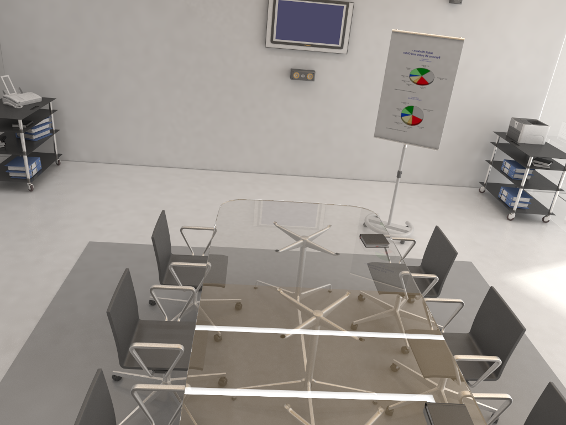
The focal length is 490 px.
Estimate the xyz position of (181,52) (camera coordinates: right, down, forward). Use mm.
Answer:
(-1246, -1955, 5989)

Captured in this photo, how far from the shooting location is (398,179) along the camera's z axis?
5140 millimetres

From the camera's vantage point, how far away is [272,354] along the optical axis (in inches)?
97.5

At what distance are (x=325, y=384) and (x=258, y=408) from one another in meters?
0.36

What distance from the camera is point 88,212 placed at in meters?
5.24

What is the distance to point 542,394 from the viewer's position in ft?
7.84

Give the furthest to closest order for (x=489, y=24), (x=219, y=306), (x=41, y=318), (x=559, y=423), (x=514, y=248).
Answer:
(x=489, y=24) → (x=514, y=248) → (x=41, y=318) → (x=219, y=306) → (x=559, y=423)

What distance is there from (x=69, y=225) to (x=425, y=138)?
3679 millimetres

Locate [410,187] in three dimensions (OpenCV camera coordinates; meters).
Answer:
(1.76, -0.34, 6.73)

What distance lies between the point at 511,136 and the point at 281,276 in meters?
4.48

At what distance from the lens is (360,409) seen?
2.20m

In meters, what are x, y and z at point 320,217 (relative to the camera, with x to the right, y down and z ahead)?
(0.30, 0.04, 3.97)

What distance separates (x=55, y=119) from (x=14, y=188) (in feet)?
3.78

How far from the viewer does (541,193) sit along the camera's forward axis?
252 inches

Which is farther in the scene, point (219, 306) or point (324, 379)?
point (219, 306)

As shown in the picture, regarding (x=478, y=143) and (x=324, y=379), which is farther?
(x=478, y=143)

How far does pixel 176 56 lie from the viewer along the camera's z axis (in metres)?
6.01

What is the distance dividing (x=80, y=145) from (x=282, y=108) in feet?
8.86

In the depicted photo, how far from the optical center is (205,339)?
253 cm

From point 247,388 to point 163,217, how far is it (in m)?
1.71

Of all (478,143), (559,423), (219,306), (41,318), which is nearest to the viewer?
(559,423)

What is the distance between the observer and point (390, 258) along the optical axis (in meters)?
3.46

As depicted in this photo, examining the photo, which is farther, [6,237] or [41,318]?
[6,237]
